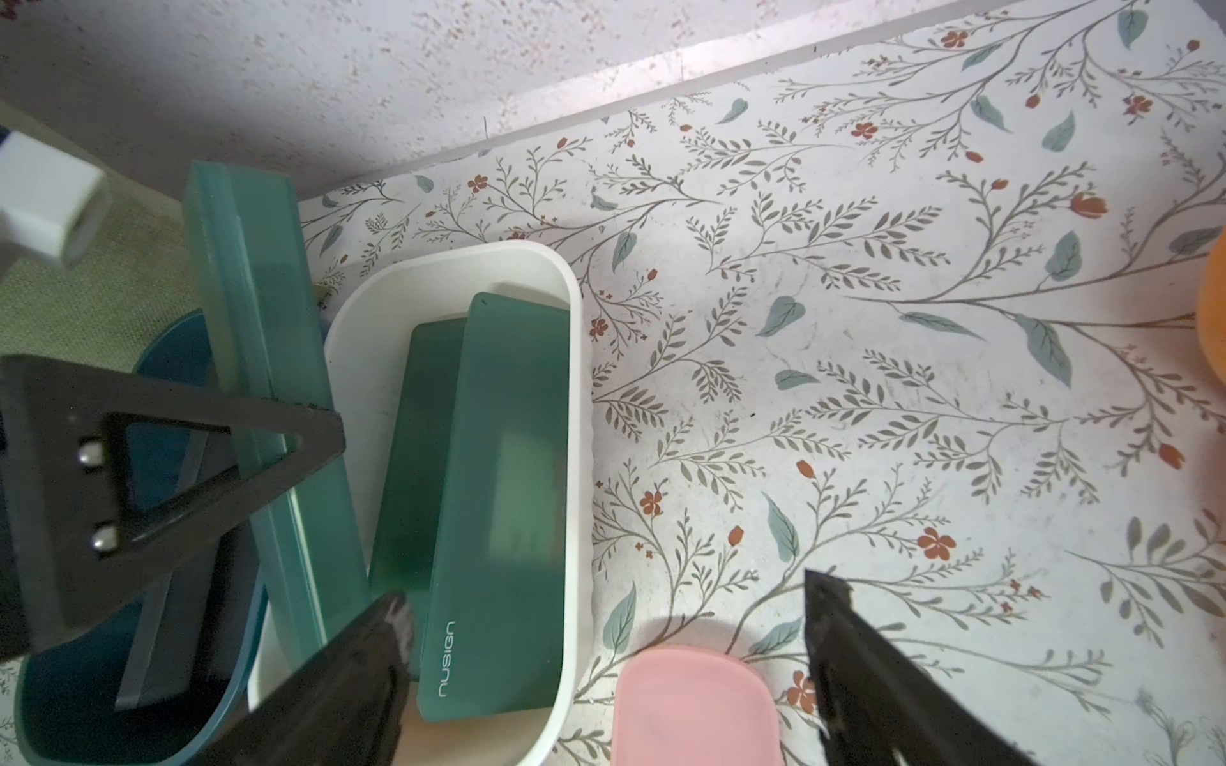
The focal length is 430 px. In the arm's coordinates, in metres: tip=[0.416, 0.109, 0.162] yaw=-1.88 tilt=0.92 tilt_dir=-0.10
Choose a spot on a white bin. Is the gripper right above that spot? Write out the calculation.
White bin: pixel (419, 291)
Spot straight below the gripper: (684, 598)
Offset right in the picture: about -0.153 m
Offset up in the picture: about 0.168 m
Picture right, in the arm's axes = (cos(yaw), sin(yaw)) = (cos(-1.88), sin(-1.88)) = (-0.304, -0.953)
Picture up, in the arm's axes = (-sin(yaw), cos(yaw)) = (0.953, -0.304)
Move = offset right * picture right + offset up * picture up = -0.153 * (-0.304, -0.953) + 0.168 * (0.953, -0.304) = (0.207, 0.095) m
Goal = tip + move = (0.416, 0.109) + (0.207, 0.095) = (0.623, 0.204) m
Length of the move = sqrt(0.207^2 + 0.095^2) = 0.228 m
Lined up (within 0.02 m)? 0.228 >= 0.02, so no
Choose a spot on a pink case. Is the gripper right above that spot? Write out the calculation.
Pink case: pixel (696, 713)
Spot straight below the gripper: (684, 598)
Offset right in the picture: about 0.003 m
Offset up in the picture: about -0.045 m
Picture right, in the arm's axes = (cos(yaw), sin(yaw)) = (cos(-1.88), sin(-1.88)) = (-0.304, -0.953)
Picture up, in the arm's axes = (-sin(yaw), cos(yaw)) = (0.953, -0.304)
Move = offset right * picture right + offset up * picture up = 0.003 * (-0.304, -0.953) + (-0.045) * (0.953, -0.304) = (-0.044, 0.011) m
Goal = tip + move = (0.416, 0.109) + (-0.044, 0.011) = (0.372, 0.120) m
Length of the move = sqrt((-0.044)^2 + 0.011^2) = 0.045 m
Lined up (within 0.02 m)? 0.045 >= 0.02, so no
